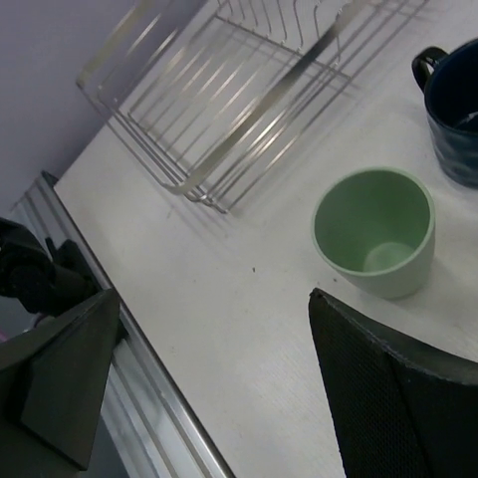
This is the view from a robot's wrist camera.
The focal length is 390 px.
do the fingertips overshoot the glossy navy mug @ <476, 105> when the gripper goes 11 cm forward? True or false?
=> false
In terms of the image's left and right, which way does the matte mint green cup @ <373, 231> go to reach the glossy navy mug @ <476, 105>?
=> right
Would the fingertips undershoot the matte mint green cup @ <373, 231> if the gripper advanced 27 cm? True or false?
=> false
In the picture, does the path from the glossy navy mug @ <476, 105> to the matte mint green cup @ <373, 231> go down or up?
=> down
